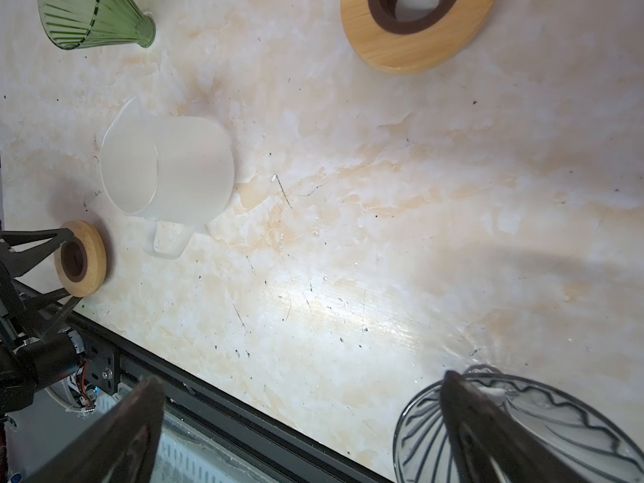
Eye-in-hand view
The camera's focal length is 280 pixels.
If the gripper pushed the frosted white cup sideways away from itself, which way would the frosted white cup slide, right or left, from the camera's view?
left
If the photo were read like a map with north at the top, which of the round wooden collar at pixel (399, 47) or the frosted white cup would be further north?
the round wooden collar
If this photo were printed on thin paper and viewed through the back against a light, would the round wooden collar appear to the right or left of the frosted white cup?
left
